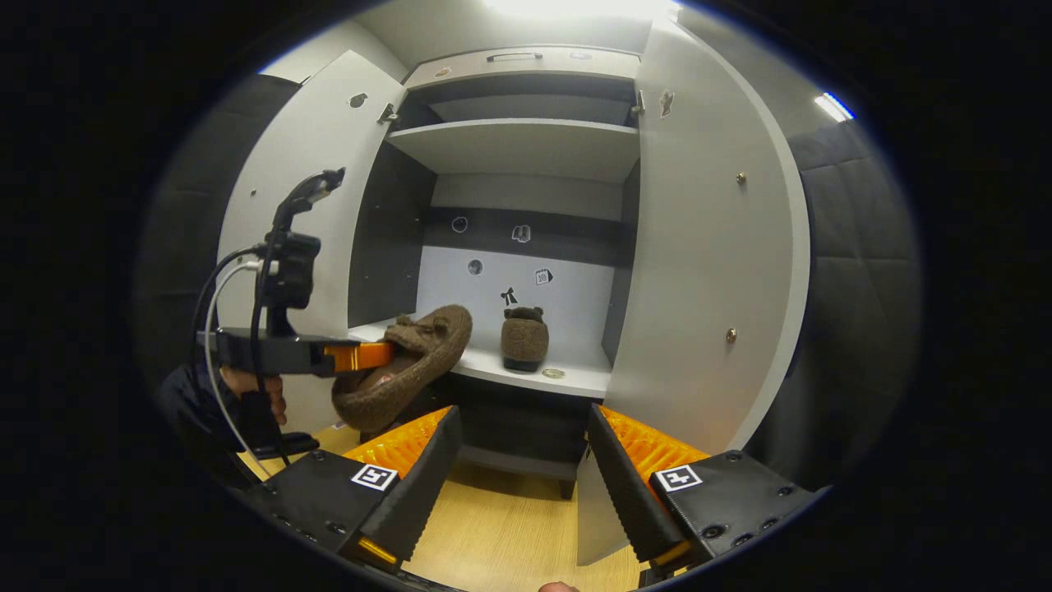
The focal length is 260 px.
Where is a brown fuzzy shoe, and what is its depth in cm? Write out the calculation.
Position in the image: (523, 331)
Opposite edges: (502, 337), (548, 340)
Size in pixels = sqrt((548 - 502)^2 + (340 - 337)^2) = 46 px
Real size ≈ 7.4 cm
Depth = focal length * real size / size in pixels = 260 * 7.4 / 46 = 41.8 cm
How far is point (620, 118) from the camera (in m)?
0.429
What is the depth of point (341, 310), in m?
0.397
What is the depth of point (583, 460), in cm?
34.9
